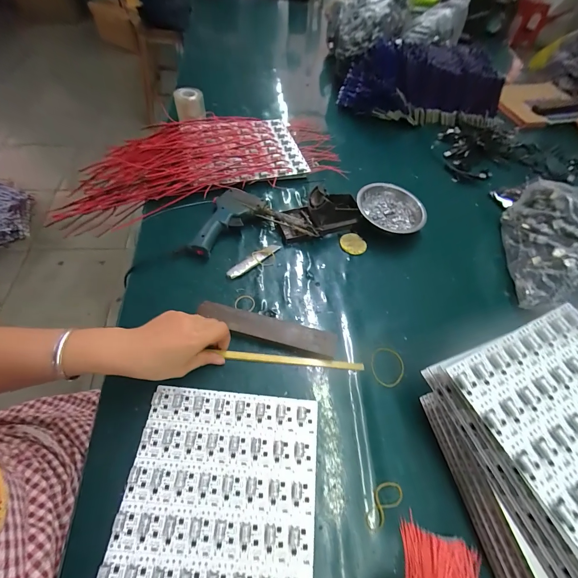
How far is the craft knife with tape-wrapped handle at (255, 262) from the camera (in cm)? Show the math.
Endpoints: (228, 278), (275, 244)
Physical size ≈ 9.5 cm
Size in the image = √((275 - 228)² + (278 - 244)²) = 58 px
Focal length ≈ 300 px
Distance = focal length × physical size / size in the image = 300 × 9.5 / 58 = 49.1 cm
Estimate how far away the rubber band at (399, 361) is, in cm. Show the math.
Endpoints: (387, 347), (387, 388)
Physical size ≈ 5.7 cm
Size in the image = 388 - 347 = 41 px
Distance = focal length × physical size / size in the image = 300 × 5.7 / 41 = 41.7 cm
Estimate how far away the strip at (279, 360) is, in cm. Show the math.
Endpoints: (221, 354), (364, 367)
Physical size ≈ 19.9 cm
Size in the image = √((364 - 221)² + (367 - 354)²) = 144 px
Distance = focal length × physical size / size in the image = 300 × 19.9 / 144 = 41.5 cm
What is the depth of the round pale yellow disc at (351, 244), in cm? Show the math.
Endpoints: (339, 244), (367, 244)
Physical size ≈ 5.0 cm
Size in the image = 367 - 339 = 28 px
Distance = focal length × physical size / size in the image = 300 × 5.0 / 28 = 53.6 cm
